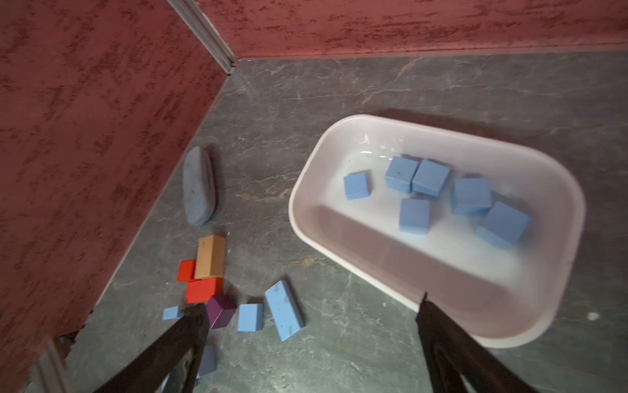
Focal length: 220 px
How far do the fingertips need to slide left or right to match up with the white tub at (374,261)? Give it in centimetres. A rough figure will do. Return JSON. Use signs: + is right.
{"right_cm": 8}
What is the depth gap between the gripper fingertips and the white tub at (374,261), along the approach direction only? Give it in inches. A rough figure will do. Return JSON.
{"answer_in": 6}
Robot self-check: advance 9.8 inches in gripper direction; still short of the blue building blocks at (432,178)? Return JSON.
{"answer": false}
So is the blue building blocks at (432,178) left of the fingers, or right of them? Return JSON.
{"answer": "right"}
